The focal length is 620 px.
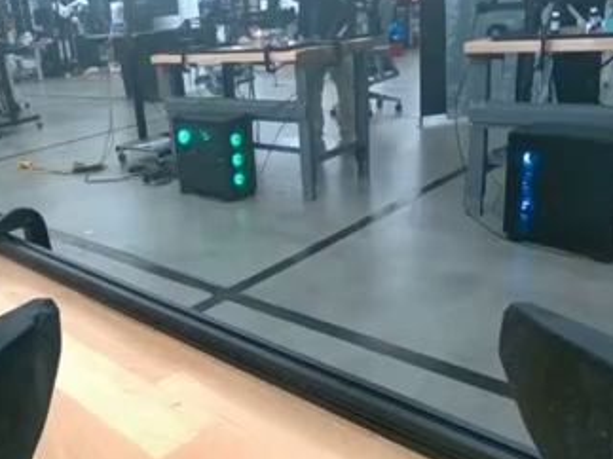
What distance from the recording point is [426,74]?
4523 millimetres

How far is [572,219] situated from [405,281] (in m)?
0.74

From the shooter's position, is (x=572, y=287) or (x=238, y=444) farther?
(x=572, y=287)

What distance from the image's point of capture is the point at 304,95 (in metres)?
3.31

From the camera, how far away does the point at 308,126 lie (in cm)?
336.8

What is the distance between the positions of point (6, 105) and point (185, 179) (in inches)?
92.10

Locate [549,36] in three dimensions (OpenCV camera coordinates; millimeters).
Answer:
(939, -753, 2545)

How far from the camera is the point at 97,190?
382.8 centimetres

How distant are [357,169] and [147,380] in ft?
11.37

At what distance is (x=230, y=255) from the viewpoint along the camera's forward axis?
273.3 centimetres

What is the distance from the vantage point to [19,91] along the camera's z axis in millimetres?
5070

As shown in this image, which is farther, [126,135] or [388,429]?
[126,135]

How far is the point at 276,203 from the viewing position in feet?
11.10

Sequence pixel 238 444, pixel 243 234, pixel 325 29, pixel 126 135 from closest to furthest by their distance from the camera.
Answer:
pixel 238 444
pixel 243 234
pixel 325 29
pixel 126 135

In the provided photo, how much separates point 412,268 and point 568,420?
247.2 centimetres

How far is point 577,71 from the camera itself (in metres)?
2.99

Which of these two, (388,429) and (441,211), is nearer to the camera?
(388,429)

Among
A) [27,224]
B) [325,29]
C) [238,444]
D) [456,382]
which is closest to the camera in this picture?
[238,444]

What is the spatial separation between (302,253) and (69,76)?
3378 mm

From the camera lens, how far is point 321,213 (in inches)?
125.48

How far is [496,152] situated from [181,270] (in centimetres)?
169.2

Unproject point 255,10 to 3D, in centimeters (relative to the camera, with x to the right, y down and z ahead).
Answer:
(-31.7, -132.1, 370.9)

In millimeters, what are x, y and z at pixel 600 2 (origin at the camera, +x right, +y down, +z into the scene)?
(1216, -947, 2740)
